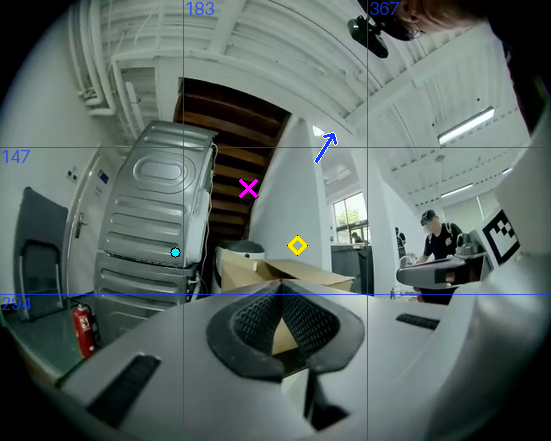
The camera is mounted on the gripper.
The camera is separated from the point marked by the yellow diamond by 3.7 ft.
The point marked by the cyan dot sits 1.7 ft from the camera.
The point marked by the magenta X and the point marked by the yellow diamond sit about 4.1 ft from each other.
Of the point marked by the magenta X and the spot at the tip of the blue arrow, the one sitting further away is the point marked by the magenta X.
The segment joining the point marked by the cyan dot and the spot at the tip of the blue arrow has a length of 6.4 ft.
